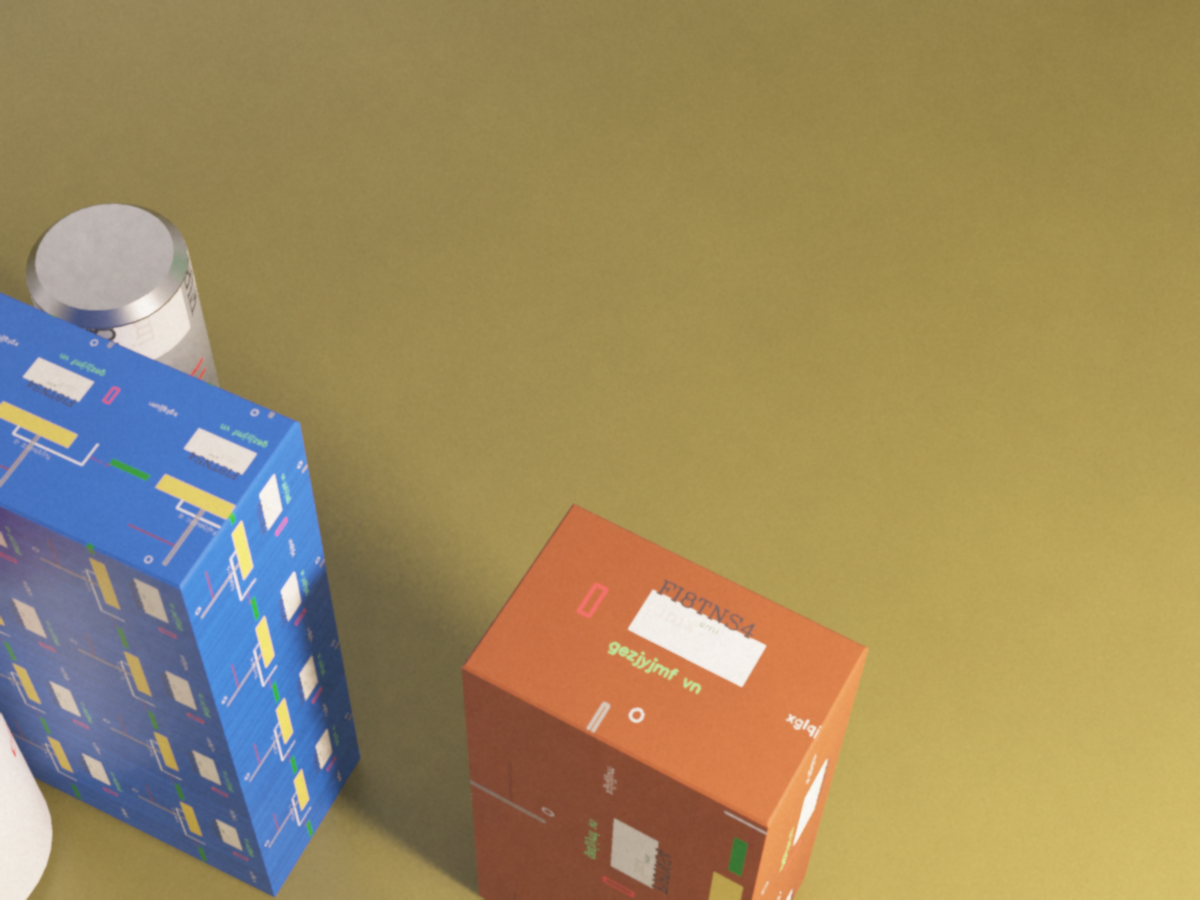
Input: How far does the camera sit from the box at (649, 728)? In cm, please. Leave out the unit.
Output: 53.5
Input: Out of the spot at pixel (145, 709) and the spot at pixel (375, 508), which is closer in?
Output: spot at pixel (145, 709)
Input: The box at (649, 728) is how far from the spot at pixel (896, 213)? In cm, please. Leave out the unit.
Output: 38.3
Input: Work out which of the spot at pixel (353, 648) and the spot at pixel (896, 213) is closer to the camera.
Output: spot at pixel (353, 648)
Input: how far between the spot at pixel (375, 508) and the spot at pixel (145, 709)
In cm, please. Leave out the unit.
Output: 19.1
